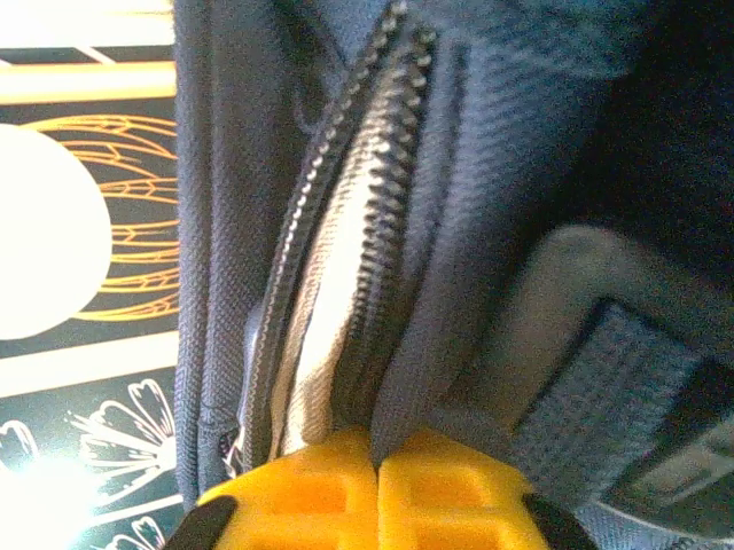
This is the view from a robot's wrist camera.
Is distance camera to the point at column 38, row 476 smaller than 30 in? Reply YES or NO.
YES.
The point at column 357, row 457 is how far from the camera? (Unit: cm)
7.4 cm.
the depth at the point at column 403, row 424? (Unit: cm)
7.5 cm.
